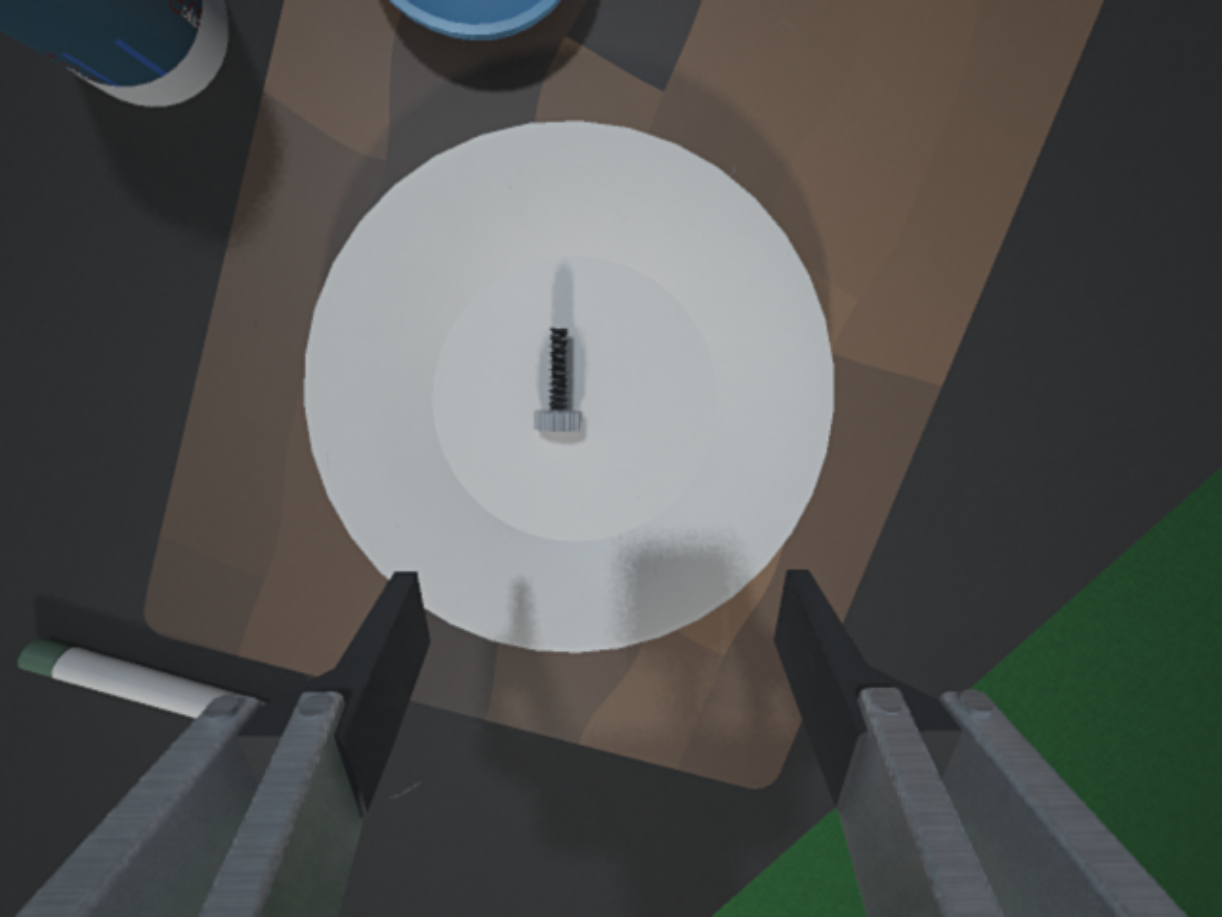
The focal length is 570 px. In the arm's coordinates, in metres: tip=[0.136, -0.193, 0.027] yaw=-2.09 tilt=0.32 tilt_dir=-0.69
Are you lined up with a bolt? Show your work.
Bolt: at (558, 405)
Where the gripper would land: (588, 500)
Gap right in the image ≈ -0.011 m
Gap up in the image ≈ 0.040 m
Image right, in the arm's axes = (cos(yaw), sin(yaw)) = (cos(-2.09), sin(-2.09)) = (-0.496, -0.868)
Image up, in the arm's axes = (-sin(yaw), cos(yaw)) = (0.868, -0.496)
Move = gap right × image right + gap up × image up = -0.011 × (-0.496, -0.868) + 0.040 × (0.868, -0.496) = (0.040, -0.010) m
New position = tip + move = (0.136, -0.193) + (0.040, -0.010) = (0.176, -0.203) m
Distance to move = √(0.040² + (-0.010)²) = 0.041 m
Lined up (within 0.02 m)? 0.041 ≥ 0.02, so no
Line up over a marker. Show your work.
Marker: at (119, 677)
Where the gripper would land: (588, 500)
Gap right in the image ≈ -0.189 m
Gap up in the image ≈ -0.069 m
Image right, in the arm's axes = (cos(yaw), sin(yaw)) = (cos(-2.09), sin(-2.09)) = (-0.496, -0.868)
Image up, in the arm's axes = (-sin(yaw), cos(yaw)) = (0.868, -0.496)
Move = gap right × image right + gap up × image up = -0.189 × (-0.496, -0.868) + (-0.069) × (0.868, -0.496) = (0.034, 0.198) m
New position = tip + move = (0.136, -0.193) + (0.034, 0.198) = (0.170, 0.005) m
Distance to move = √(0.034² + 0.198²) = 0.201 m
Lined up to begin with (within 0.02 m)? 0.201 ≥ 0.02, so no
